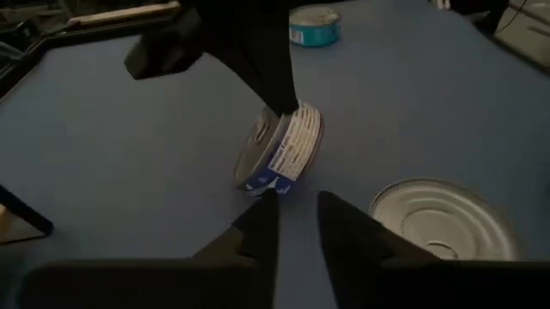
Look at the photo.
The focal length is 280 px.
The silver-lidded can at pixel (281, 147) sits 7.6 cm from the gripper's fingertips.
